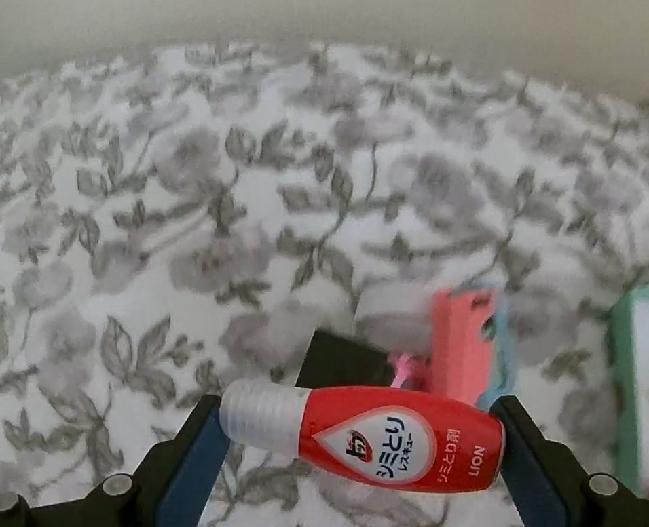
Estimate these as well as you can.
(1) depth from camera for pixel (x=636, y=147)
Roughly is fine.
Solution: ~13 inches
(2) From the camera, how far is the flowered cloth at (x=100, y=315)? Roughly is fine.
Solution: ~11 inches
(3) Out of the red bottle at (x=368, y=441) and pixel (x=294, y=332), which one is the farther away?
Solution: pixel (x=294, y=332)
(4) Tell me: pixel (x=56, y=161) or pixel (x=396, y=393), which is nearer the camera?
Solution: pixel (x=396, y=393)
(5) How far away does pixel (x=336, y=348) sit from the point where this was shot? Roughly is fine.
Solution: ~9 inches
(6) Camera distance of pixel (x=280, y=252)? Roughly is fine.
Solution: ~11 inches
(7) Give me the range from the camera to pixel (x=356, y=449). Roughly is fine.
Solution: ~4 inches
